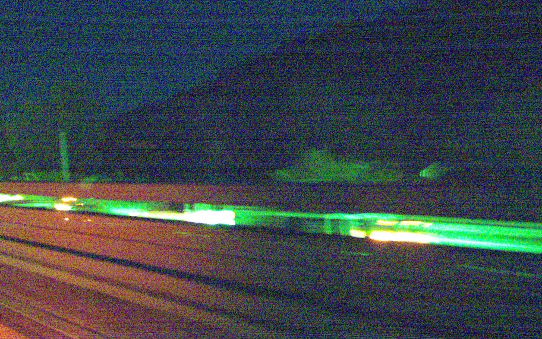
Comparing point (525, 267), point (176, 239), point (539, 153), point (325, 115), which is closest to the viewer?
point (525, 267)

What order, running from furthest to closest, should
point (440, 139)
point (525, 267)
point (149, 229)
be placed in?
1. point (440, 139)
2. point (149, 229)
3. point (525, 267)

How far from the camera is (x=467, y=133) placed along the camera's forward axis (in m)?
80.1

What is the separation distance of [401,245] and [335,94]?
3983cm

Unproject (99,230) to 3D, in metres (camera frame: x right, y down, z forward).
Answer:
(-8.09, 2.81, 19.51)

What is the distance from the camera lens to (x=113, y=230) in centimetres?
2010

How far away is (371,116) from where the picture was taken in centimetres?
3942

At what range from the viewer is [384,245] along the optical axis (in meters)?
2.34

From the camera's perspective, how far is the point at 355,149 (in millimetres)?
41158

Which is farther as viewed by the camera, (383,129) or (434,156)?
(434,156)

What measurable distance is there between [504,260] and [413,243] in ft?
1.25

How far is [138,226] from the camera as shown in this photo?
22386 millimetres

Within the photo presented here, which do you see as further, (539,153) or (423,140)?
(423,140)

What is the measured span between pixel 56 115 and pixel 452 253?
82.4 meters

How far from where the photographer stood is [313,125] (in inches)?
1642

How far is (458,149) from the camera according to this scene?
3055 inches

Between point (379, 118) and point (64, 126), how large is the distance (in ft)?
182

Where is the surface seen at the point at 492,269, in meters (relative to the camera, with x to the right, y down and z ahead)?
(1.00, 0.45, 2.14)

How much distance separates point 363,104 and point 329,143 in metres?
6.42

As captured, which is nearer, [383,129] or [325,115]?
[383,129]

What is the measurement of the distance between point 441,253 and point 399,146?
126ft

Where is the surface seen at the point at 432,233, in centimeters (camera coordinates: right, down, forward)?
(83, 33, 239)

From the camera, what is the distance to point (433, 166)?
72.7 m
